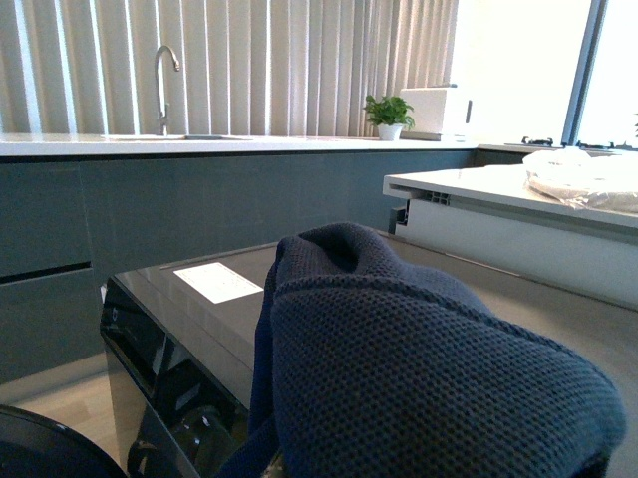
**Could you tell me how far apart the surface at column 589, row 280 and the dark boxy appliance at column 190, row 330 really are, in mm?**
587

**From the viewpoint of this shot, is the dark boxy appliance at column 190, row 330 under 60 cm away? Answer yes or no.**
yes

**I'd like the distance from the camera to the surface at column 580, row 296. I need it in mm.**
570

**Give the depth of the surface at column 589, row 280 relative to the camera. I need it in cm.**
60.9

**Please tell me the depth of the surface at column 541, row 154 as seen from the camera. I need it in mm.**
834

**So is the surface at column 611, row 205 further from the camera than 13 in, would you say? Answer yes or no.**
yes

